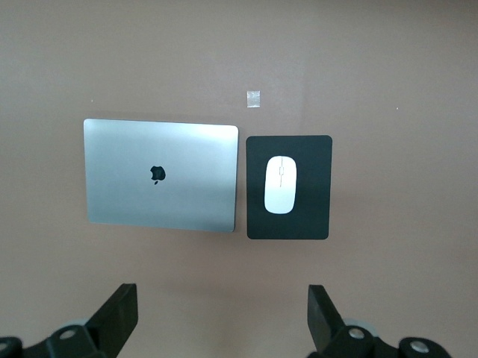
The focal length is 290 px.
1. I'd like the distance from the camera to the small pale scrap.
Its depth is about 0.543m.
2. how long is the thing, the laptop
Around 0.304m, longest side.
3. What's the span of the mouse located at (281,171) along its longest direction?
0.114m.
